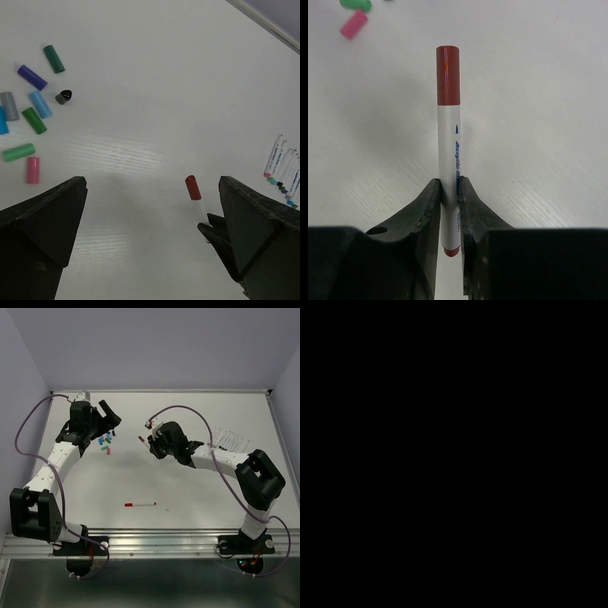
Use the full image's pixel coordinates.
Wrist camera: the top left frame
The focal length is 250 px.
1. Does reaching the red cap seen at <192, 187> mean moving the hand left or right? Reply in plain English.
The answer is right.
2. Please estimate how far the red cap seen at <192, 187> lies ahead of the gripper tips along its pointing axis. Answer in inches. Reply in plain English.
Around 2.3 inches forward.
